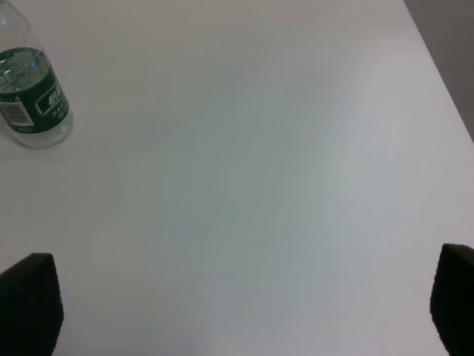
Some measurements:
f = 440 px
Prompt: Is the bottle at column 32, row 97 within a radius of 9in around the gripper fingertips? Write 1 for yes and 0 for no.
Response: 0

